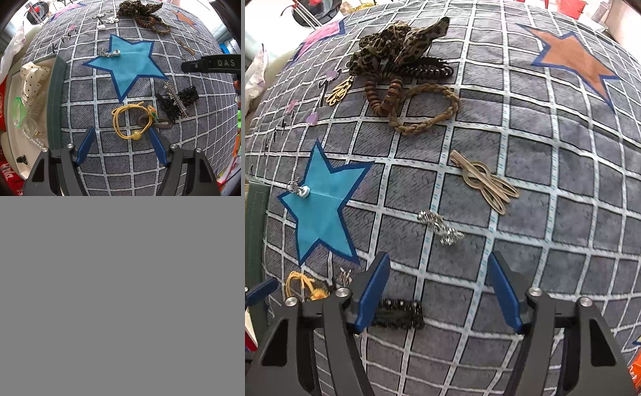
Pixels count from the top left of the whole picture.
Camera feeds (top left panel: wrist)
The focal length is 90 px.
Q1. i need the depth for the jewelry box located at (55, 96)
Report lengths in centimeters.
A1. 11.1 centimeters from the camera.

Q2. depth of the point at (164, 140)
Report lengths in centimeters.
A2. About 8.4 centimeters from the camera.

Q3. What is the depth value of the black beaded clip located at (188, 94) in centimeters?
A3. I'd say 12.7 centimeters.

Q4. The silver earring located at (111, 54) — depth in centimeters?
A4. Somewhere near 13.9 centimeters.

